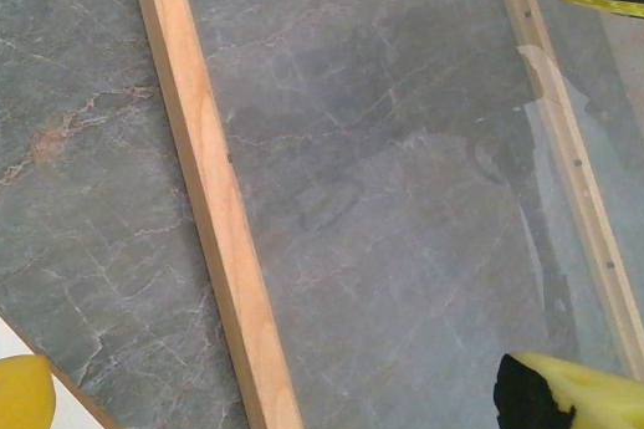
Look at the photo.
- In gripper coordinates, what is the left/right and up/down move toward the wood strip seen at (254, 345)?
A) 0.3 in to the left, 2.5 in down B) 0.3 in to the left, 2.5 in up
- A
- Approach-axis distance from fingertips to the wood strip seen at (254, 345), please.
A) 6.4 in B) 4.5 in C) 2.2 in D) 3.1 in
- D
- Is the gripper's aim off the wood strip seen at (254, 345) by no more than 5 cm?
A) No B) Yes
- A
